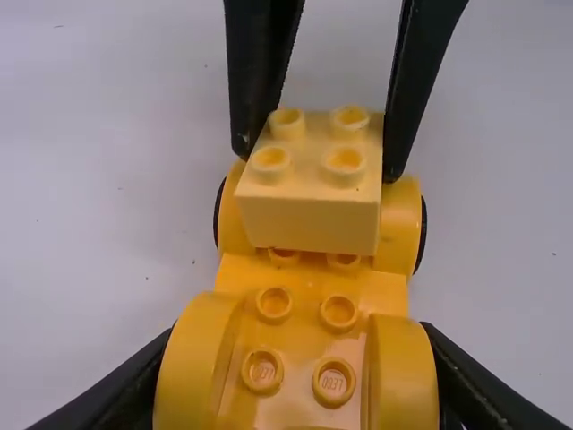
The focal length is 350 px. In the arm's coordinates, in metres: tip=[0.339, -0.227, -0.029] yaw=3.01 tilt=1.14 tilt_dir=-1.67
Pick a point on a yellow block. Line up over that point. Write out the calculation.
Yellow block: pixel (307, 193)
Going straight down, the gripper lands at: (295, 345)
Gap right in the image ≈ 0.005 m
Gap up in the image ≈ 0.020 m
Image right, in the arm's axes = (cos(yaw), sin(yaw)) = (cos(3.01), sin(3.01)) = (-0.991, 0.131)
Image up, in the arm's axes = (-sin(yaw), cos(yaw)) = (-0.131, -0.991)
Move = gap right * image right + gap up * image up = 0.005 * (-0.991, 0.131) + 0.020 * (-0.131, -0.991) = (-0.008, -0.019) m
New position = tip + move = (0.339, -0.227) + (-0.008, -0.019) = (0.331, -0.246) m
Distance to move = sqrt((-0.008)^2 + (-0.019)^2) = 0.021 m
Lined up before moving (within 0.02 m)? 0.021 >= 0.02, so no
